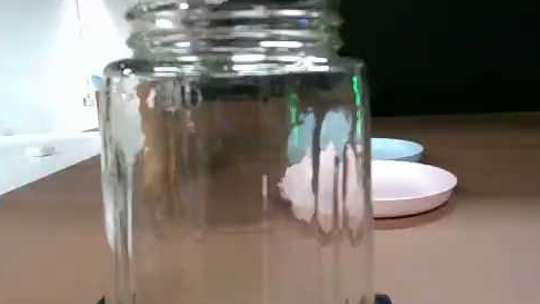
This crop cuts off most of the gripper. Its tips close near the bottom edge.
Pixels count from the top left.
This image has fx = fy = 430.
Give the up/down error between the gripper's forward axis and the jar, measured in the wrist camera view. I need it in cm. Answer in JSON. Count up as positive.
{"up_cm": 3.7}

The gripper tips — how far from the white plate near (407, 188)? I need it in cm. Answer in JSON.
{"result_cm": 37.2}

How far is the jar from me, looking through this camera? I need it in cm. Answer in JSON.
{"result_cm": 10.8}

